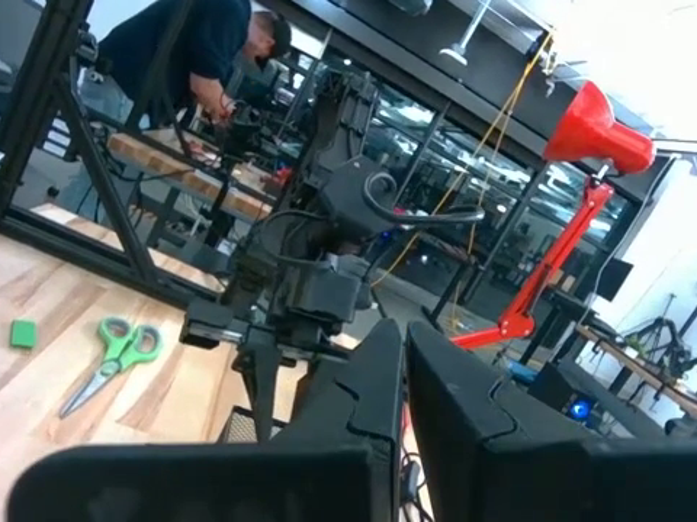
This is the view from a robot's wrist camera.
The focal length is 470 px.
Report the depth value at pixel (299, 318). Use cm. A rough figure will do. Don't use digits. -> Thirty-eight centimetres
How far back from the lens is pixel (132, 147), in cm? A rough figure will do. Don't use digits. -> One hundred sixty-four centimetres
Tell me by how much pixel (514, 32) is farther from the camera than pixel (227, 168). Use cm. A rough figure will do. Don't use digits. -> Two hundred twenty-seven centimetres
what is distance between pixel (453, 311) and pixel (514, 32)
Use cm. A rough figure will do. Don't use digits. -> Two hundred fifty-eight centimetres
What is the true 3D distance from pixel (497, 251) to pixel (227, 168), in cm? A rough figure will do. Don't use digits. -> Three hundred thirty centimetres
